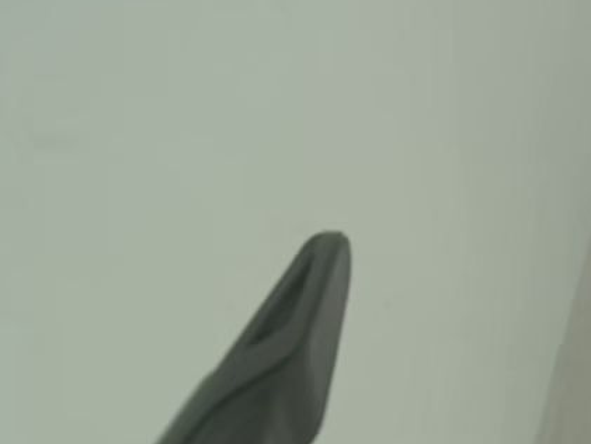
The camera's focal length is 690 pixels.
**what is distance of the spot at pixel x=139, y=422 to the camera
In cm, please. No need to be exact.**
The camera is 97 cm from the spot at pixel x=139, y=422.

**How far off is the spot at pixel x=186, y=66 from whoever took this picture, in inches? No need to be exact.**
26 in or so.

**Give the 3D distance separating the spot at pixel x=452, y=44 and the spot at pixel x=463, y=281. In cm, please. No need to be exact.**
Somewhere around 28 cm.

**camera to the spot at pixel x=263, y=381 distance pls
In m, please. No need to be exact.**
I'd say 0.08 m.

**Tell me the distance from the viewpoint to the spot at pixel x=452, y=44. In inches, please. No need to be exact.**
Looks like 24 in.

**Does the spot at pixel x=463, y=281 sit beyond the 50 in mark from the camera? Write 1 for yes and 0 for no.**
0

